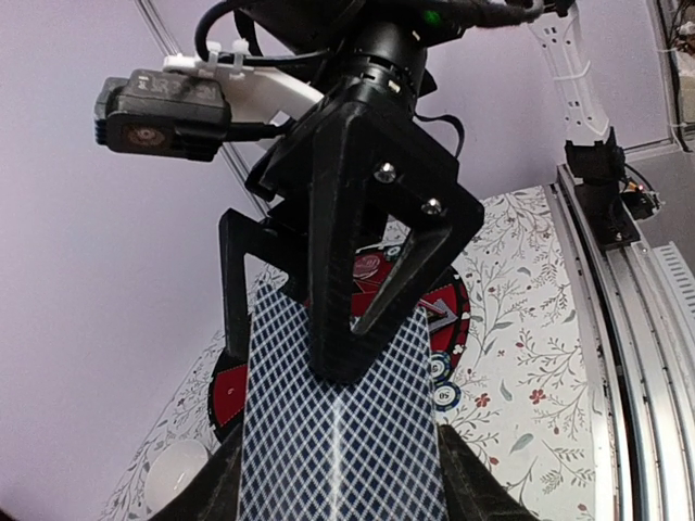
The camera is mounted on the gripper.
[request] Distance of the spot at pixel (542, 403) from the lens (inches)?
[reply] 13
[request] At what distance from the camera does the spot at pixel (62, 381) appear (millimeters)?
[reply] 467
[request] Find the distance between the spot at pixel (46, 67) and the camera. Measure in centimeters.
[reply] 49
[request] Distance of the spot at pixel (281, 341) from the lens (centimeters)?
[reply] 11
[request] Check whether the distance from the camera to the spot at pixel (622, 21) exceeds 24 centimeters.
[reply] Yes.
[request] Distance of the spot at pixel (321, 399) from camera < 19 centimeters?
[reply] Yes.
